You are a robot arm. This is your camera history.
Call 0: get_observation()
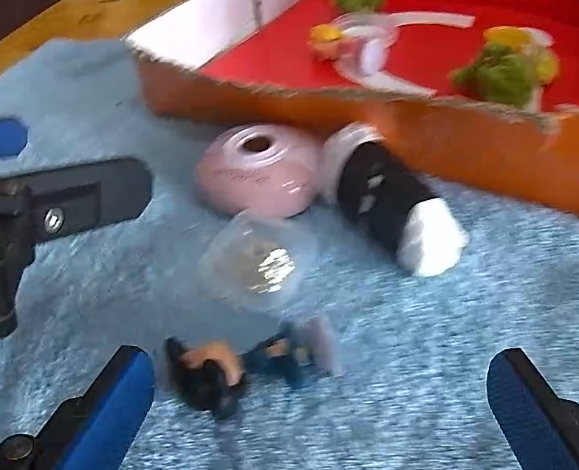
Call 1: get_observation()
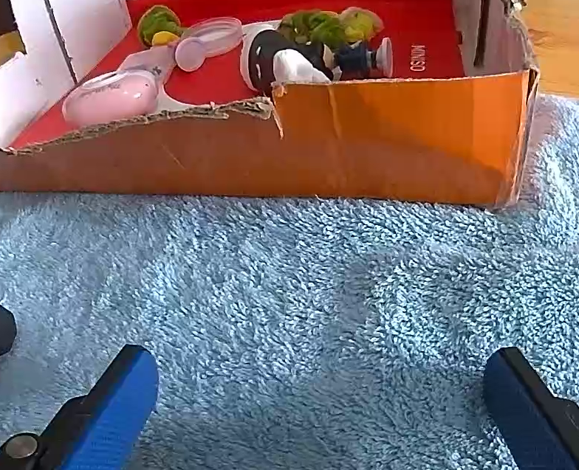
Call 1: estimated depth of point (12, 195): 8.2 inches.
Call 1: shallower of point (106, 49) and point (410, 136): Point (410, 136).
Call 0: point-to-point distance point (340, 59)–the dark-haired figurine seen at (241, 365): 7.4 inches.
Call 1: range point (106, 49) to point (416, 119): 11.4 inches.
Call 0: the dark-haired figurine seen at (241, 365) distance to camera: 5.4 inches.
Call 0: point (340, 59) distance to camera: 9.9 inches.
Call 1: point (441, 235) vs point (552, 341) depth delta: 1.3 inches.
